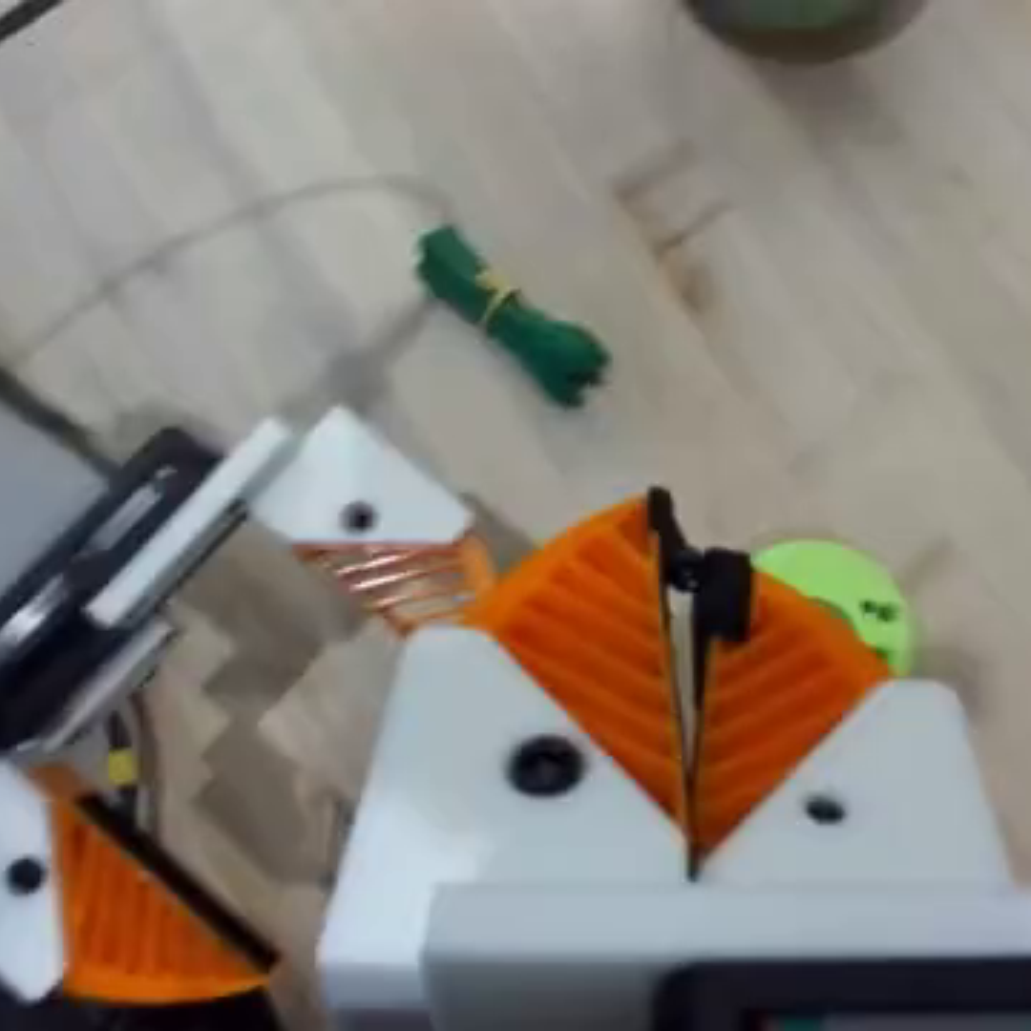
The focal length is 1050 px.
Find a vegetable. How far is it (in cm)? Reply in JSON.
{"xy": [508, 310], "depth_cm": 46.4}
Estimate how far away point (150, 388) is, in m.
0.480
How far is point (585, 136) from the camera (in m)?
0.498
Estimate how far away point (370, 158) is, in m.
0.495
